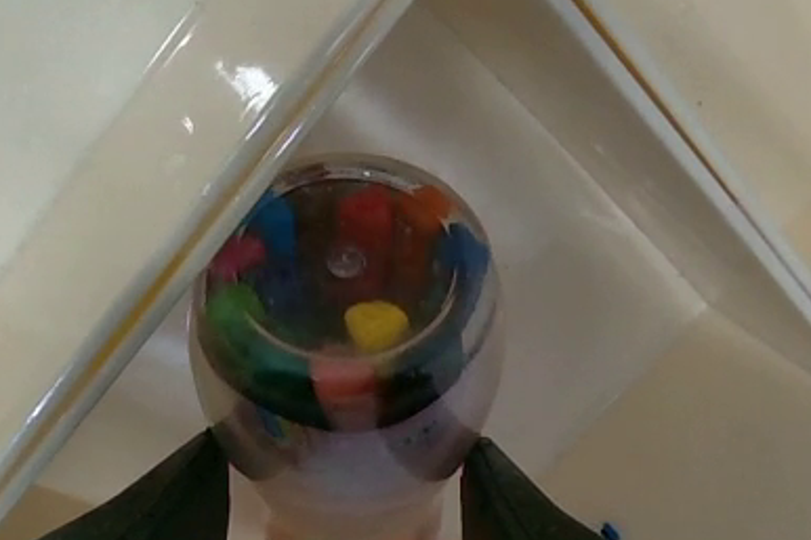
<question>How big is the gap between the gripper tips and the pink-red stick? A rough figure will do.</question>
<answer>39 millimeters</answer>
